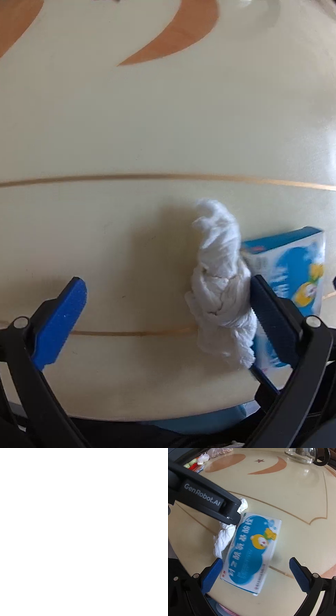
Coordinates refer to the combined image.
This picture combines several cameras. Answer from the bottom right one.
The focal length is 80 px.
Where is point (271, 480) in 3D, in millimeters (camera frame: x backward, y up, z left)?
(-177, 130, -48)

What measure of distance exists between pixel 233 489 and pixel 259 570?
0.18 meters

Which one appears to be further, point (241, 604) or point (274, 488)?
point (274, 488)

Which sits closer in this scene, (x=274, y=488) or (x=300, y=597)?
(x=300, y=597)

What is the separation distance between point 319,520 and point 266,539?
0.400ft

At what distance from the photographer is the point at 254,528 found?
4.68 inches

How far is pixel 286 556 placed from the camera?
117 millimetres

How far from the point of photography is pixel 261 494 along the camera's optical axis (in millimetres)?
162

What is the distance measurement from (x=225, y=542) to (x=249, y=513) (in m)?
0.06

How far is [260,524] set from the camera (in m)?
0.12

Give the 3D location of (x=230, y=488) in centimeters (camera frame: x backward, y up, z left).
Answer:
(-18.4, 11.0, 5.4)

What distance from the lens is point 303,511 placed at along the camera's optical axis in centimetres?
13.8

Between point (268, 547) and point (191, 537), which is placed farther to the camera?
point (191, 537)

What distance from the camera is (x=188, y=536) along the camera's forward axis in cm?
15.8

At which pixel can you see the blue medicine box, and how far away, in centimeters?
(252, 551), 10.9 centimeters

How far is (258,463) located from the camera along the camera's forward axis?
0.720 feet

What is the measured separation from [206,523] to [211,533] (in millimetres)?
29

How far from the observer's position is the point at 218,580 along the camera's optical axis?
118 mm
